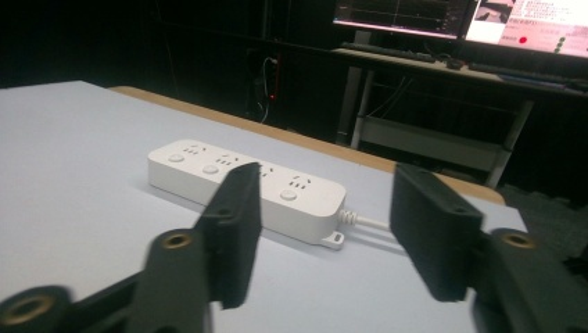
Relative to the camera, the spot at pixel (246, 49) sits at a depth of 1.7m.
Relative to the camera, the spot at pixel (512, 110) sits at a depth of 1.9m.
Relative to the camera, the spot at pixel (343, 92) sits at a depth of 2.3m.
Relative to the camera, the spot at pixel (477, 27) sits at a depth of 1.4m.
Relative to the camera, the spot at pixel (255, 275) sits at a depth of 0.2m.
